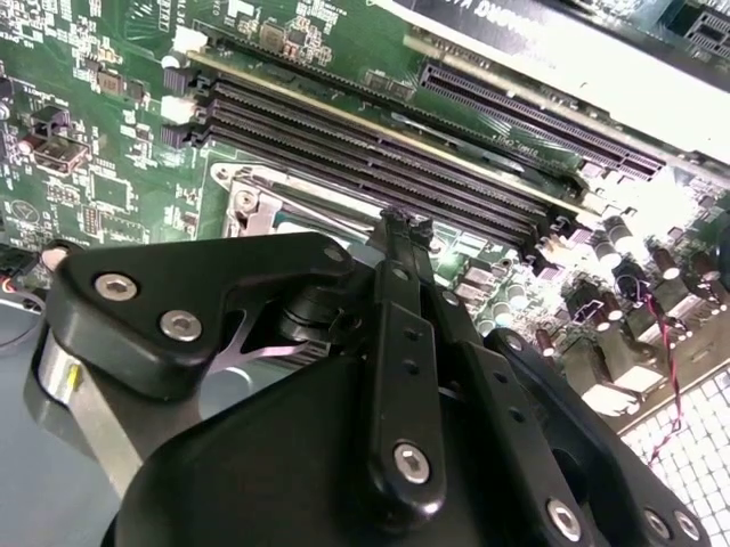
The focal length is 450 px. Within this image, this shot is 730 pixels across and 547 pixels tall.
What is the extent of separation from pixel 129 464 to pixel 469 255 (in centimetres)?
16.0

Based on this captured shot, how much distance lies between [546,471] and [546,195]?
0.302 ft

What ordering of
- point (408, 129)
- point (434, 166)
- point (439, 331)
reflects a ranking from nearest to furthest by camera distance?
point (439, 331), point (408, 129), point (434, 166)

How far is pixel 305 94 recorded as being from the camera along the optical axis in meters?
0.13

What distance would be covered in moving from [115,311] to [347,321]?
0.05 m

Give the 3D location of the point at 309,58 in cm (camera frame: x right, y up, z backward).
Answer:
(-1.8, 7.1, -15.1)

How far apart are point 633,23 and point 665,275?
0.322 ft

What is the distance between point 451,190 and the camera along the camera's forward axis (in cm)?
17.3

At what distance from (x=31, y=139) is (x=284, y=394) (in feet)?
0.55

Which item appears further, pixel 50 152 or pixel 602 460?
pixel 50 152

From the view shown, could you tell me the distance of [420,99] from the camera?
156 mm

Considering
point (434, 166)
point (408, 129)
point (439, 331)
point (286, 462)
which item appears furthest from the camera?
point (434, 166)

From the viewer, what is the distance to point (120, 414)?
0.218 feet

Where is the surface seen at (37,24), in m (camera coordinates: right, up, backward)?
(-0.111, 0.084, -0.152)

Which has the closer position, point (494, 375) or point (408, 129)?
point (494, 375)

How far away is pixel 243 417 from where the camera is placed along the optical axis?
6.6 centimetres

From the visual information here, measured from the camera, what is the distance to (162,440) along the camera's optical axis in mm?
66

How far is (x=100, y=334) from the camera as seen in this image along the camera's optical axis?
0.07m

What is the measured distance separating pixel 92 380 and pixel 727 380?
21.3 centimetres

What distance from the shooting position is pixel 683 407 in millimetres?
188

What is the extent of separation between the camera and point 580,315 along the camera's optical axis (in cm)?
20.3

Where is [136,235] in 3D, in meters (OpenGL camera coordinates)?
(-0.105, 0.017, -0.209)

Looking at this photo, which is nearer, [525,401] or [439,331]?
[525,401]
